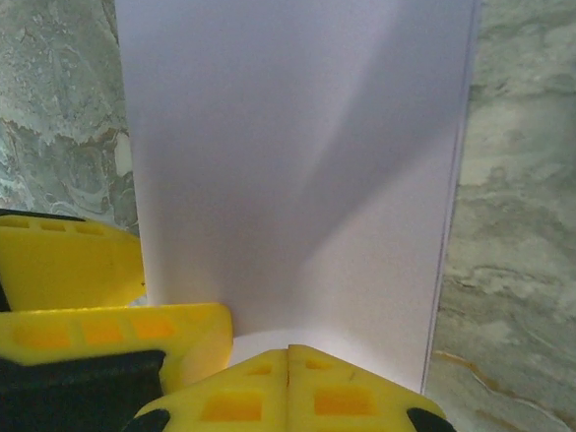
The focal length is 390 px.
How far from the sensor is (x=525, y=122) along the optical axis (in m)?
0.068

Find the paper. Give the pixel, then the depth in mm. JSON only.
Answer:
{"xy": [292, 153], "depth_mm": 101}

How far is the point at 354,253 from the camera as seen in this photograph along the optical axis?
0.315 feet

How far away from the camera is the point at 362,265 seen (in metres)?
0.095

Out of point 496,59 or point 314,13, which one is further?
point 314,13

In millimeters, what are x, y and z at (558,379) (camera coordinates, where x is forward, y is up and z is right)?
(73, -31, 52)

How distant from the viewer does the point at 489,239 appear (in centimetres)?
7.5

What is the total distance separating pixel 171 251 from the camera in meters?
0.138

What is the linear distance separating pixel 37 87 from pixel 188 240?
135 millimetres

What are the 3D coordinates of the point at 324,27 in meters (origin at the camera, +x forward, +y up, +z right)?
(0.088, 0.043, 0.008)

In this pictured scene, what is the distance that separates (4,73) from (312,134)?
220 mm

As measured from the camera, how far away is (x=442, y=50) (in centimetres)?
7.3

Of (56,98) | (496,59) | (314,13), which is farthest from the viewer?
(56,98)

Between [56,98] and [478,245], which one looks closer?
[478,245]

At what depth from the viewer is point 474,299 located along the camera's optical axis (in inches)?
3.14

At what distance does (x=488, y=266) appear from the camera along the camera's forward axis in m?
0.077

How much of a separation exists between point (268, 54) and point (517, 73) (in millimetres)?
57
